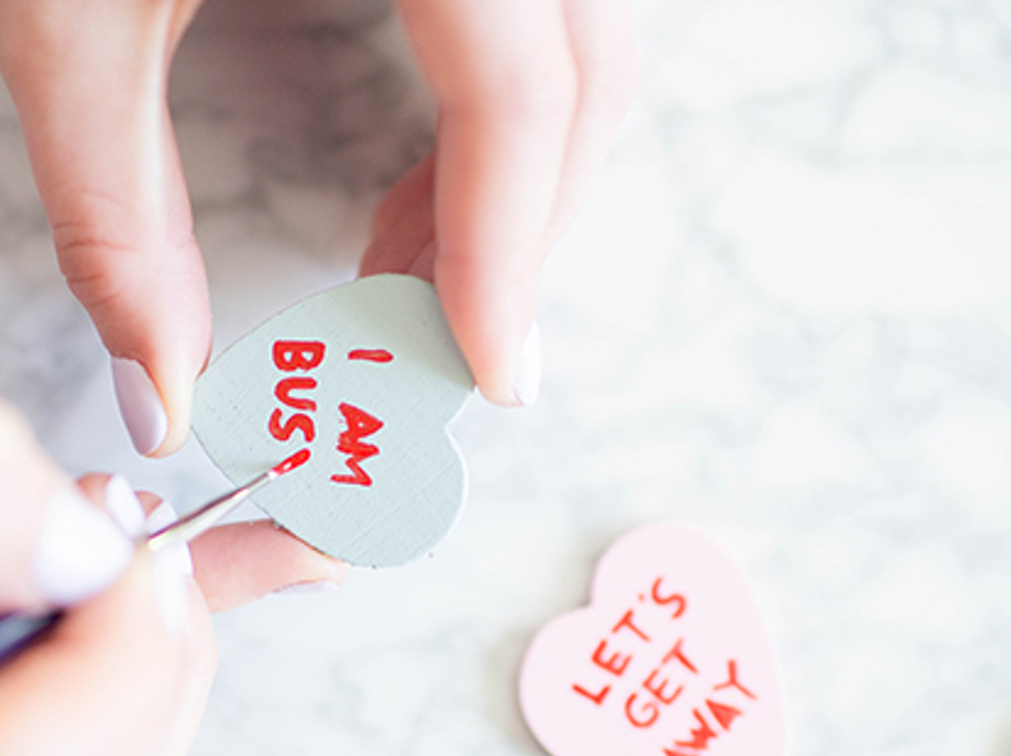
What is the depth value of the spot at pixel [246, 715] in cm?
Around 22.4 centimeters.
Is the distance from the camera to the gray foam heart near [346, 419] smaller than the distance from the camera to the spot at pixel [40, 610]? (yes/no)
No.
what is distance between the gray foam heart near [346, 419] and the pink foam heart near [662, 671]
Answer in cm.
Around 6.5 centimeters.
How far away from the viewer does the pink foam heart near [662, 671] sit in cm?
Around 21.4 centimeters.
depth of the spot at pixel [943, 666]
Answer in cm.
Around 22.3 centimeters.
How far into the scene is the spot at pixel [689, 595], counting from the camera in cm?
Around 21.6 centimeters.
